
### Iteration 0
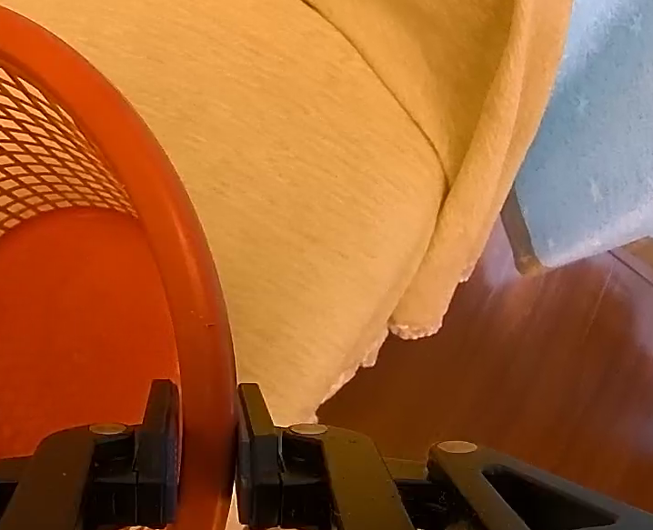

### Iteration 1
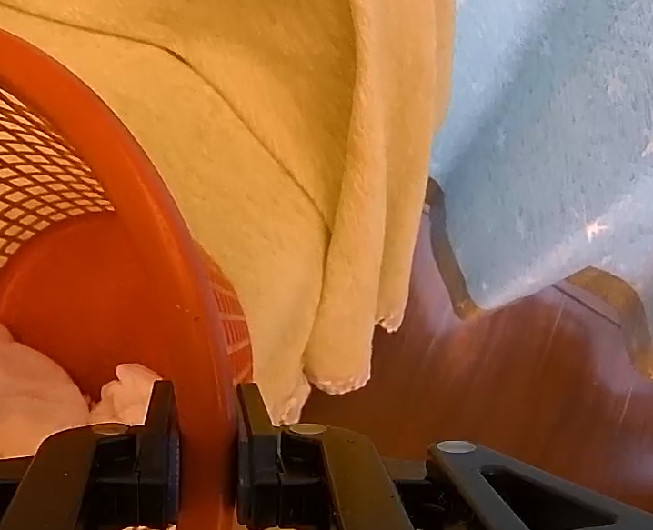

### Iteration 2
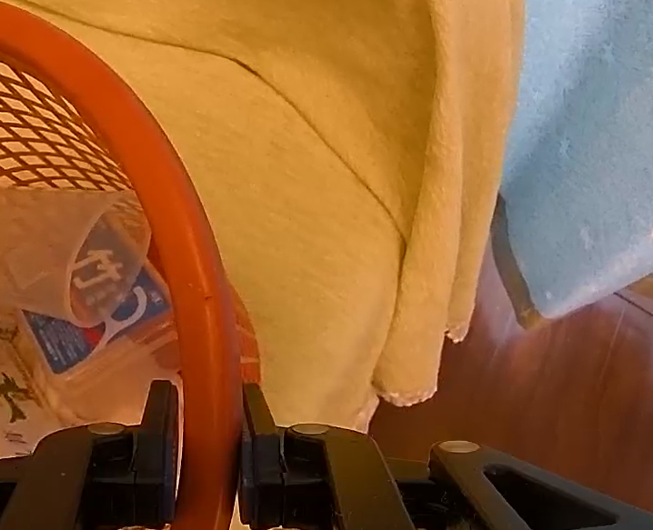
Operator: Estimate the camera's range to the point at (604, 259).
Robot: Depth: 22.2 inches.
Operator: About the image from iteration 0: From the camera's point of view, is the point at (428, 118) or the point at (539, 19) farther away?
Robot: The point at (428, 118) is farther.
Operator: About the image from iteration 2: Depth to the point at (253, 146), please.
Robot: Maybe 15.0 inches.
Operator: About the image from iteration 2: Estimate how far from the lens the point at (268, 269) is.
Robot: It's about 14.2 inches away.
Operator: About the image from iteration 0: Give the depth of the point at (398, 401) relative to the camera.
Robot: Approximately 30.0 inches.
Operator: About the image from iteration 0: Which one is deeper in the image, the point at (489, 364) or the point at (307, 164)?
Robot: The point at (489, 364), I'd say.
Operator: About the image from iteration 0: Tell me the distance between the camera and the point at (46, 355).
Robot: Somewhere near 9.3 inches.
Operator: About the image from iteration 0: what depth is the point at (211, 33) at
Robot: Its depth is about 14.9 inches.
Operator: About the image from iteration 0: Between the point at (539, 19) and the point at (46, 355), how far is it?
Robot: Roughly 11.1 inches.
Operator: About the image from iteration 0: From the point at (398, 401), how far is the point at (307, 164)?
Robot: ~17.7 inches
